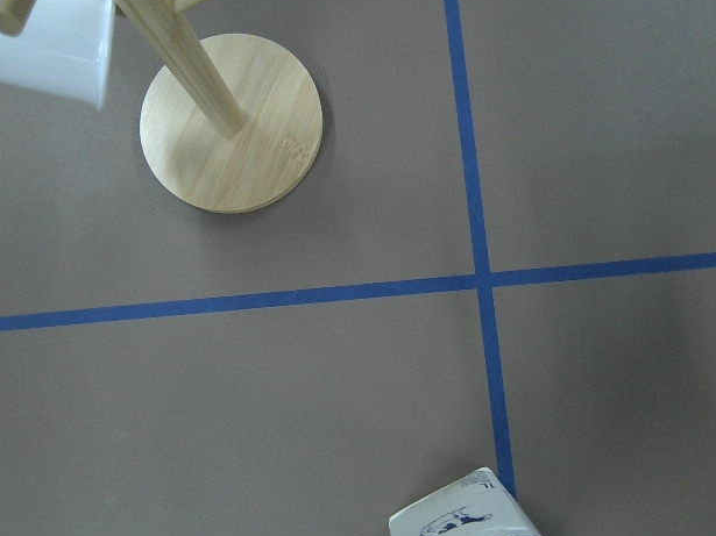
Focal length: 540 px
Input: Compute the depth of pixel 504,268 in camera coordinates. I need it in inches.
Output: About 14.3 in
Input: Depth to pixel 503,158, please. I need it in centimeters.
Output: About 37.1 cm
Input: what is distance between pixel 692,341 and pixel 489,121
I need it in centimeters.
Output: About 19.7 cm
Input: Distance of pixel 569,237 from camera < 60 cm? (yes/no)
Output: Yes
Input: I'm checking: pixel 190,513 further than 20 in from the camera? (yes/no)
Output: No
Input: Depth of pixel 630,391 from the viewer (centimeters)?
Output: About 35.0 cm
